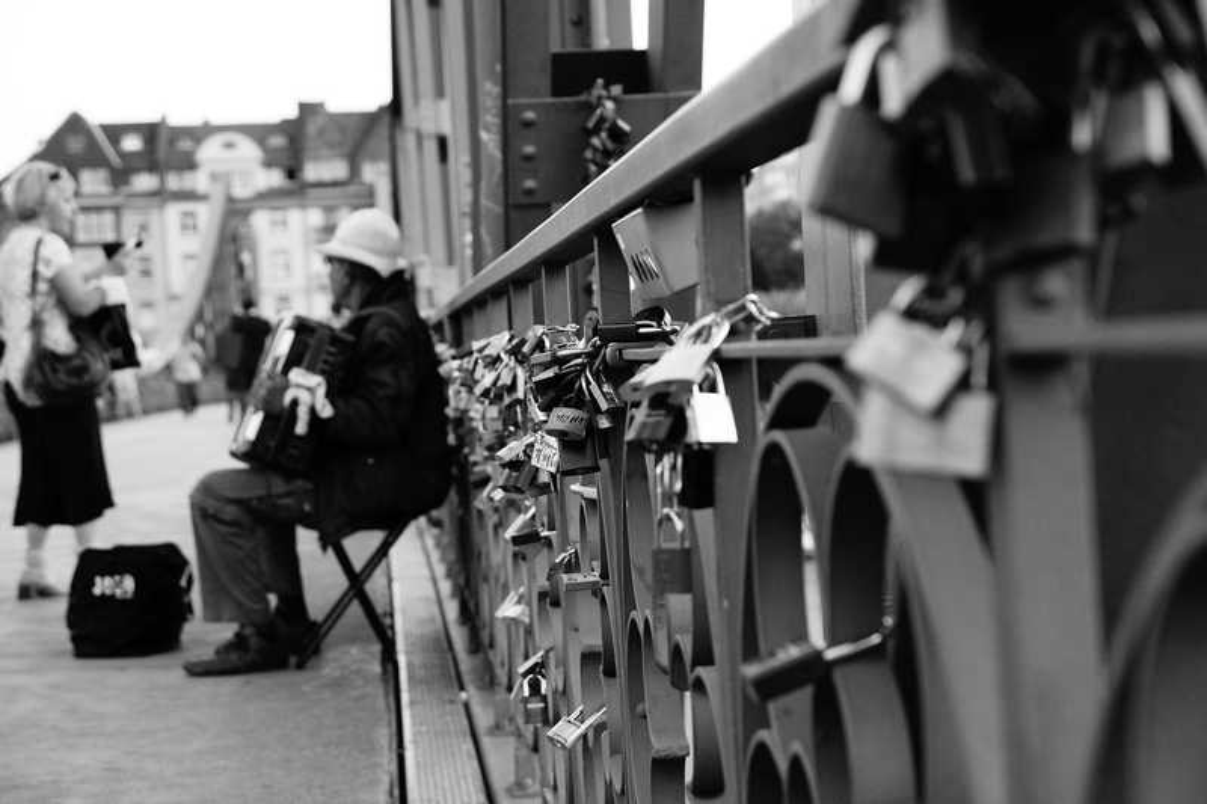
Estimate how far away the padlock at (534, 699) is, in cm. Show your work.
Endpoints: (534, 673), (534, 726)
Actual size ≈ 9.8 cm
Size in the image = 726 - 673 = 53 px
Focal length ≈ 1780 px
Distance from the camera = focal length · actual size / size in the image = 1780 · 9.8 / 53 = 329.1 cm
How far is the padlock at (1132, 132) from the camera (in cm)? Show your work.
Endpoints: (1143, 82), (1143, 168)
Actual size ≈ 3.8 cm
Size in the image = 168 - 82 = 86 px
Distance from the camera = focal length · actual size / size in the image = 1780 · 3.8 / 86 = 78.7 cm
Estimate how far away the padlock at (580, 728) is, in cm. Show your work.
Endpoints: (551, 745), (606, 705)
Actual size ≈ 10.1 cm
Size in the image = √((606 - 551)² + (745 - 705)²) = 68 px
Distance from the camera = focal length · actual size / size in the image = 1780 · 10.1 / 68 = 264.4 cm
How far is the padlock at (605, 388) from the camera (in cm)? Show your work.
Endpoints: (587, 363), (616, 408)
Actual size ≈ 6.9 cm
Size in the image = √((616 - 587)² + (408 - 363)²) = 54 px
Distance from the camera = focal length · actual size / size in the image = 1780 · 6.9 / 54 = 227.4 cm
